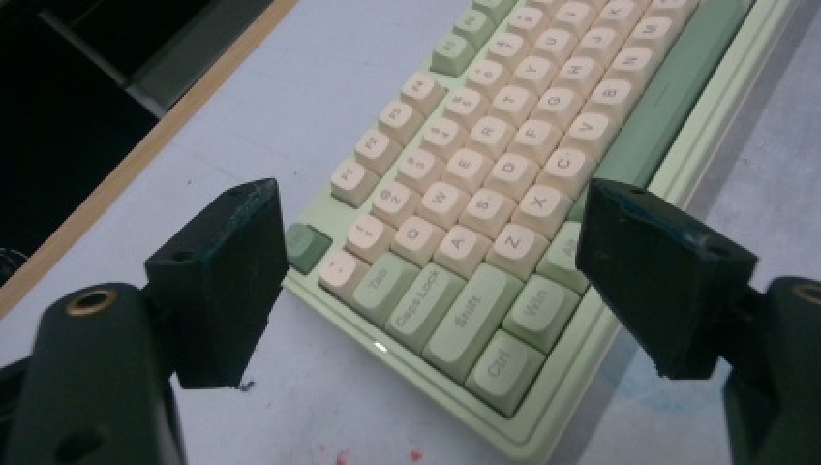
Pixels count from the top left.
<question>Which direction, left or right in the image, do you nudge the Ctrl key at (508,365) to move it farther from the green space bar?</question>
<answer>left</answer>
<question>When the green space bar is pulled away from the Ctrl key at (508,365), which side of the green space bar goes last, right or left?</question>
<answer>left</answer>
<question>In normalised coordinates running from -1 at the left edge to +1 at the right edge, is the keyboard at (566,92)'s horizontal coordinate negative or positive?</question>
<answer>positive</answer>
